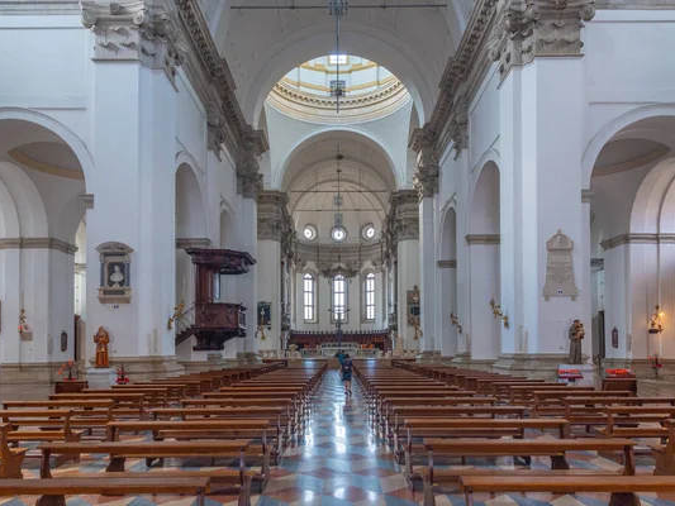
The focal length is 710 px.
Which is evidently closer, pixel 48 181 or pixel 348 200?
pixel 48 181

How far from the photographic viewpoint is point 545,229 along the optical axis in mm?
14418

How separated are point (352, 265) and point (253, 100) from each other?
97.7 feet

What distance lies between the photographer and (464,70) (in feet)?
69.9

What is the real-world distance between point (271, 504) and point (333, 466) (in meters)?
1.68

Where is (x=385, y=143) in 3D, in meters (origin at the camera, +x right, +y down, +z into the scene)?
(2.81, -6.39, 41.22)

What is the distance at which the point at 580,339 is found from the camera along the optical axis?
14.0 meters

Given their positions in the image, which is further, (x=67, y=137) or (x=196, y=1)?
(x=196, y=1)

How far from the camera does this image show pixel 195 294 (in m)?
19.8

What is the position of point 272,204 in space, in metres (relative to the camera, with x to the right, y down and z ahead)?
(-3.63, -2.74, 39.75)

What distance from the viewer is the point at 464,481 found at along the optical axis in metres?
3.81

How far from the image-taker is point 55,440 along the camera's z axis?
26.1ft

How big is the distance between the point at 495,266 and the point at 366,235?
1495 inches

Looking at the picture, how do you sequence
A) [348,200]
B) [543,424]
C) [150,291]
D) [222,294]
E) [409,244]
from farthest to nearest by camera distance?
[348,200], [409,244], [222,294], [150,291], [543,424]

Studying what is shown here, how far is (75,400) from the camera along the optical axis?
8.50 metres

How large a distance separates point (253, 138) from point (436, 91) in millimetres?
7634

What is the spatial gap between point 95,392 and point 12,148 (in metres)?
9.96

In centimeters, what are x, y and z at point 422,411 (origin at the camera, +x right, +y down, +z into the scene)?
(90, 168, 749)

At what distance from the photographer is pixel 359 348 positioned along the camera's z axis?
1759 inches

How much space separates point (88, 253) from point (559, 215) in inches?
384

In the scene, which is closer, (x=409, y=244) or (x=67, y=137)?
(x=67, y=137)

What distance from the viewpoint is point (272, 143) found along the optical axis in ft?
133

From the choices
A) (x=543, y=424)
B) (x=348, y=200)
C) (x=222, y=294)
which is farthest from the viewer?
(x=348, y=200)
